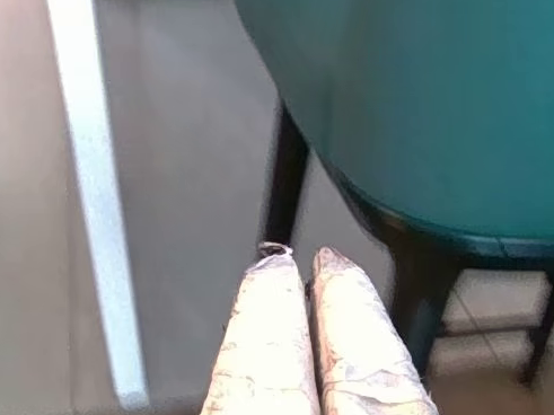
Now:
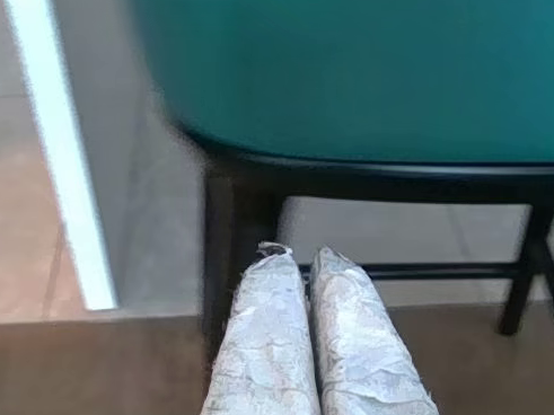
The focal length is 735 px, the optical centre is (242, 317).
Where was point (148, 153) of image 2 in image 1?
[143, 238]
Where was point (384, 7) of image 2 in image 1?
out of view
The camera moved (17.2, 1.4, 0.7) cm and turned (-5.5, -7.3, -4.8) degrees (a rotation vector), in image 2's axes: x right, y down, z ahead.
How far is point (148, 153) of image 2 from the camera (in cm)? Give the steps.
In image 1: (143, 238)
Lens distortion: small
Corrected for the turn = (143, 238) rotated by (5.5, 7.3, 4.8) degrees = (246, 162)
Shift in x = 246 − 148 = 98 px
Pixels from centre = 246 − 242 = 4 px
Depth = (focal length × move right − pixels from centre × move ahead) / shift = (735 × 17.2 − 4 × 0.7) / 98 = (12642 − 2.8) / 98 = 12639.2 / 98 = 129.0 cm
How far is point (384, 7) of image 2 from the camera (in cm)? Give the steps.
In image 1: out of view, so can't triangulate
Depth by eye ≈ 26.3 cm
